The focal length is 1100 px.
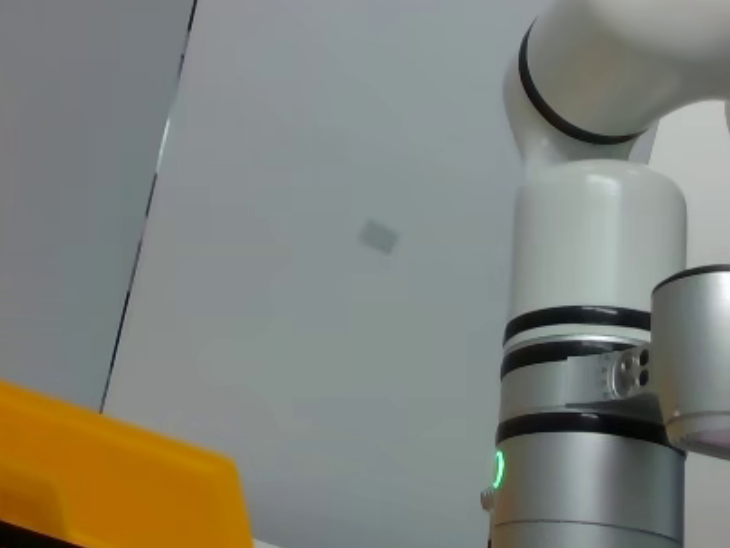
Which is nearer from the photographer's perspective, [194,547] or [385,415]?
[194,547]

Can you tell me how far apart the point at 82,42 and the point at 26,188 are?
115mm

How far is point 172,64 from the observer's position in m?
0.93

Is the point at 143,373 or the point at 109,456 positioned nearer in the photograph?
the point at 109,456

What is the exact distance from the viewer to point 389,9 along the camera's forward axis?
37.07 inches

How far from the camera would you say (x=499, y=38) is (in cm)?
94.1

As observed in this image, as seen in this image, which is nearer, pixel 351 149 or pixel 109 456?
pixel 109 456

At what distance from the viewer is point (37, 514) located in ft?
1.32

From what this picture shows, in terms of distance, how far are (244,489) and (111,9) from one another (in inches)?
16.06

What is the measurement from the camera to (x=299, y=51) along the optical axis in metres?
0.94

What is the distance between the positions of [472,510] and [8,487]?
588 mm

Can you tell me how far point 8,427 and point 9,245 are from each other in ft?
0.73

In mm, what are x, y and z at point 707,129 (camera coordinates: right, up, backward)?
(788, 332, -2661)

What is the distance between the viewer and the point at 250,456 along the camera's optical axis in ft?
3.07

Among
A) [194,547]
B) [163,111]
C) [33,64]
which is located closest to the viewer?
[194,547]

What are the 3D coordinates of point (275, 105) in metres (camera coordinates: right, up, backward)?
(-0.076, 0.143, -0.941)

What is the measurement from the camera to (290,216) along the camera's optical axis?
3.083ft

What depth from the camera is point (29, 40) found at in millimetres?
727

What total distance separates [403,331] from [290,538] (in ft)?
0.67

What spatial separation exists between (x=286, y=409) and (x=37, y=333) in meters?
0.23

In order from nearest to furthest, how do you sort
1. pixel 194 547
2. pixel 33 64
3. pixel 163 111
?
pixel 194 547 < pixel 33 64 < pixel 163 111

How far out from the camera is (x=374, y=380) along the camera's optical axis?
0.94 metres

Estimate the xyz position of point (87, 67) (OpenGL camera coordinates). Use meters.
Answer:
(-0.202, 0.150, -0.800)
